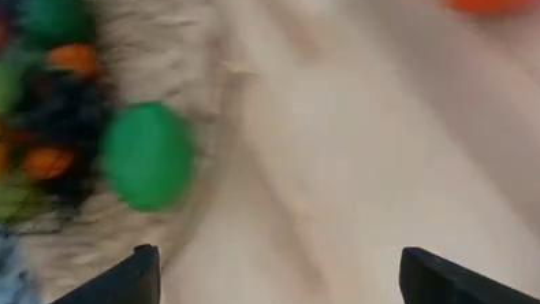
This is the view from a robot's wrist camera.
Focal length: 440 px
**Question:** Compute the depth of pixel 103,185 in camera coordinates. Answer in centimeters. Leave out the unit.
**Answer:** 43.2

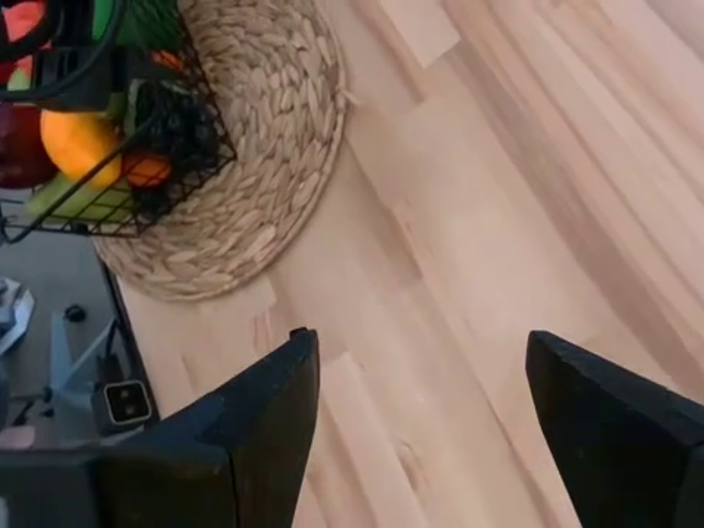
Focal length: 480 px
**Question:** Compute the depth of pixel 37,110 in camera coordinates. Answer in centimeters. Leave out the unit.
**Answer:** 44.6

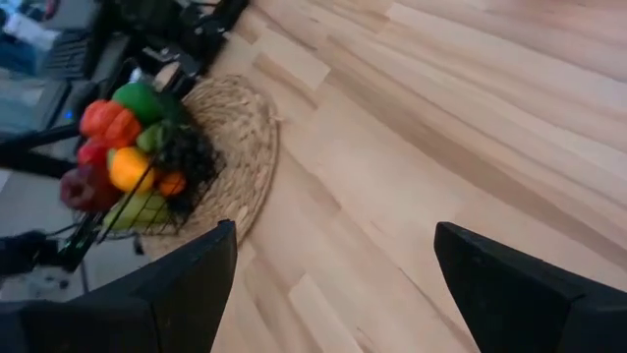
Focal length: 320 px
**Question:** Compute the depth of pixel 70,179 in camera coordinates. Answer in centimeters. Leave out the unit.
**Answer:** 46.6

